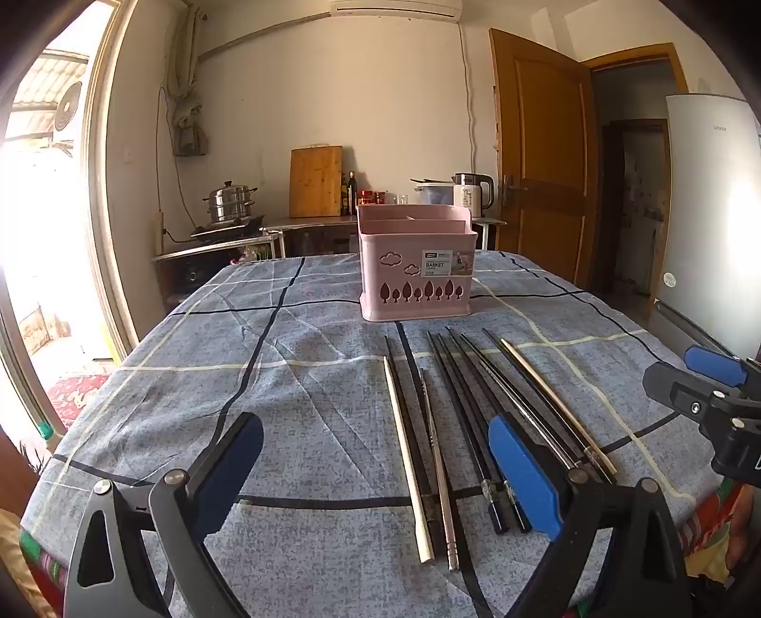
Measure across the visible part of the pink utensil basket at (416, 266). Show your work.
Actual size: about 14.4 cm
Opposite edges: (360, 264), (474, 261)
Size in the image = sqrt((474 - 360)^2 + (264 - 261)^2) = 114 px
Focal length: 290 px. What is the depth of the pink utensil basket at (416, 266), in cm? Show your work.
Distance from the camera = focal length * actual size / size in the image = 290 * 14.4 / 114 = 36.6 cm
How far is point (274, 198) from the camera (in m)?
1.586
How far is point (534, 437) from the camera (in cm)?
18.6
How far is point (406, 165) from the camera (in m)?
1.567
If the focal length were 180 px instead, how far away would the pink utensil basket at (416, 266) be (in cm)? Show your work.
Distance from the camera = focal length * actual size / size in the image = 180 * 14.4 / 114 = 22.7 cm
